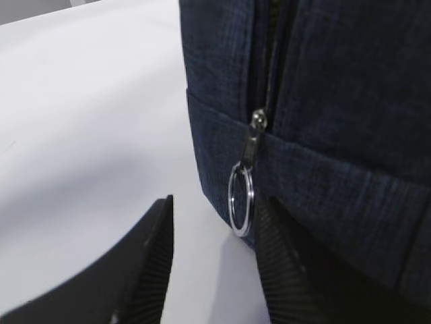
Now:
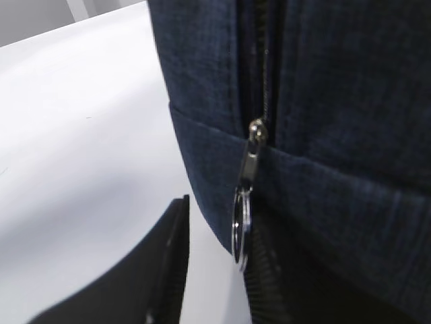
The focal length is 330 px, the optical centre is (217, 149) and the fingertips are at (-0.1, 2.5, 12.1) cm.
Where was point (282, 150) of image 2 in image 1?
[277, 136]
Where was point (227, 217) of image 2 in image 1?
[226, 192]
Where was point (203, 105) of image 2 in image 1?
[215, 93]
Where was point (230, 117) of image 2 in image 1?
[237, 105]
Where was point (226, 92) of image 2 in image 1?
[237, 83]
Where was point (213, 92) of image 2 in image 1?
[226, 82]
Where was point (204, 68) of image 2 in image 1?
[221, 62]
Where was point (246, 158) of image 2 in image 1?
[247, 141]
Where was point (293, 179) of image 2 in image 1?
[285, 161]
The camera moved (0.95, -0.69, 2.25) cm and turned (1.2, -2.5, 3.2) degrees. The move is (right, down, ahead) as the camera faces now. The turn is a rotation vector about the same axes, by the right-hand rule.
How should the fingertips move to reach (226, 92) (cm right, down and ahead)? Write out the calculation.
In image 1: (237, 83)
Lens distortion: small
Without the rotation = (237, 83) rotated by (-1.2, 2.5, -3.2) degrees = (248, 89)
Parallax in x = 248 - 226 = 22 px
Pixels from centre = 248 - 217 = 31 px
Depth = (focal length * move right - pixels from centre * move ahead) / parallax = (330 * 0.95 - 31 * 2.25) / 22 = (313.5 - 69.75) / 22 = 243.75 / 22 = 11.1 cm
Right of the camera = (x - centre x) * depth / focal length = (226 - 217) * 11.1 / 330 = 0.3 cm
Down from the camera = (y - centre y) * depth / focal length = (92 - 149) * 11.1 / 330 = -1.9 cm
From the fingertips = (right, down, depth) - fingertips = (0.3, -1.9, 11.1) - (-0.1, 2.5, 12.1) = (0.4, -4.4, -1.0) cm
Would the fingertips close on that exact spot? no
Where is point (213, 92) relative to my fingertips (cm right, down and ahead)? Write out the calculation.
In image 1: (226, 82)
Lens distortion: small
Without the rotation = (226, 82) rotated by (-1.2, 2.5, -3.2) degrees = (237, 88)
Parallax in x = 237 - 213 = 24 px
Pixels from centre = 237 - 217 = 20 px
Depth = (focal length * move right - pixels from centre * move ahead) / parallax = (330 * 0.95 - 20 * 2.25) / 24 = (313.5 - 45) / 24 = 268.5 / 24 = 11.2 cm
Right of the camera = (x - centre x) * depth / focal length = (213 - 217) * 11.2 / 330 = -0.1 cm
Down from the camera = (y - centre y) * depth / focal length = (92 - 149) * 11.2 / 330 = -1.9 cm
From the fingertips = (right, down, depth) - fingertips = (-0.1, -1.9, 11.2) - (-0.1, 2.5, 12.1) = (0.0, -4.4, -0.9) cm
Would the fingertips close on that exact spot? no
